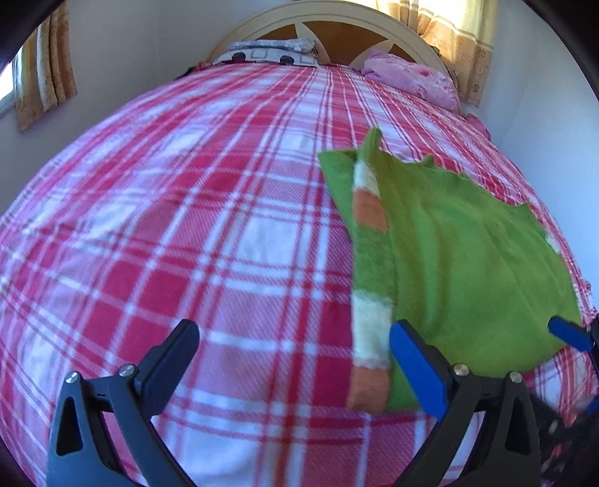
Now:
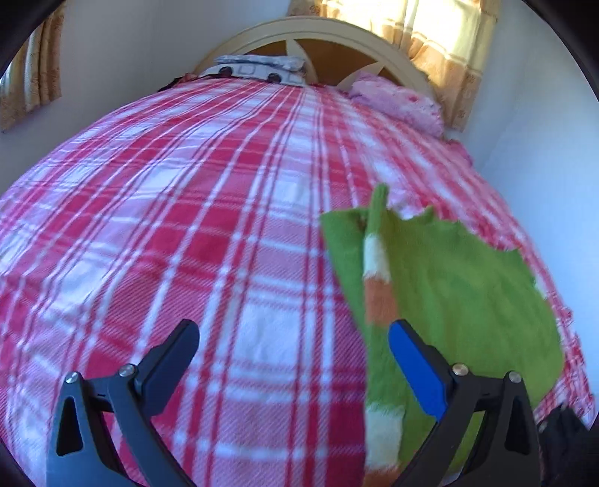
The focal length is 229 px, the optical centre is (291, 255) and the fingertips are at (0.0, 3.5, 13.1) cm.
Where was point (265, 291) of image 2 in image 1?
[269, 209]
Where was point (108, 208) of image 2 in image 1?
[136, 166]
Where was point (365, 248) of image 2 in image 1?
[355, 171]
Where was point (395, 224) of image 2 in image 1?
[390, 162]
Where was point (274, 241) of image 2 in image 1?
[279, 176]
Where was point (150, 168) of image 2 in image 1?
[173, 135]
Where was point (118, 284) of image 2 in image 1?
[144, 212]
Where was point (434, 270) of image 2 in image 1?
[428, 200]
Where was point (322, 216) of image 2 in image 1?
[320, 154]
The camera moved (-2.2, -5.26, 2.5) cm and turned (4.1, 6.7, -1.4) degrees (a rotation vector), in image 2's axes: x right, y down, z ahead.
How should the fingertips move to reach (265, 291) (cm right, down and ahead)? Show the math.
In image 1: (269, 209)
Lens distortion: small
Corrected for the turn = (269, 209) rotated by (-4.1, -6.7, 1.4) degrees = (243, 224)
Shift in y = 224 - 291 = -67 px
Pixels from centre = 224 - 255 = -31 px
Depth = (focal length · move down - pixels from centre · move ahead) / shift = (229 · (-5.26) - (-31) · 2.5) / (-67) = (-1204.54 - (-77.5)) / (-67) = -1127.04 / (-67) = 16.8 cm
Right of the camera = (x - centre x) · depth / focal length = (265 - 291) · 16.8 / 229 = -1.9 cm
Down from the camera = (y - centre y) · depth / focal length = (291 - 255) · 16.8 / 229 = 2.6 cm
Offset = (right, down, depth) - fingertips = (-1.9, 2.6, 16.8) - (0.0, 3.5, 13.1) = (-1.9, -0.9, 3.7) cm
Would closing now pinch that exact spot? no
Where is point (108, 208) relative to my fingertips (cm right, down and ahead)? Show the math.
In image 1: (136, 166)
Lens distortion: too large to triangulate
Depth by eye ≈ 18.3 cm
Right of the camera ≈ -19.6 cm
Down from the camera ≈ -5.0 cm
Offset = (right, down, depth) - fingertips = (-19.6, -5.0, 18.3) - (0.0, 3.5, 13.1) = (-19.6, -8.5, 5.2) cm
Would closing now pinch that exact spot? no
